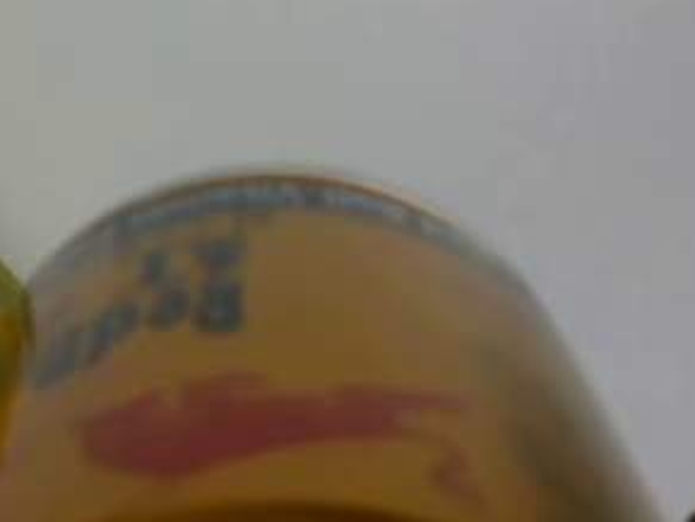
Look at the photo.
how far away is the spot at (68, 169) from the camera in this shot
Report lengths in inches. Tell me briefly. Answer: About 11.5 inches.
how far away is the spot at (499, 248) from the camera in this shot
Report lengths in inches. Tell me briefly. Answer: About 11.8 inches.
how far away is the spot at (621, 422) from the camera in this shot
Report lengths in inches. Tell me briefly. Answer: About 11.9 inches.
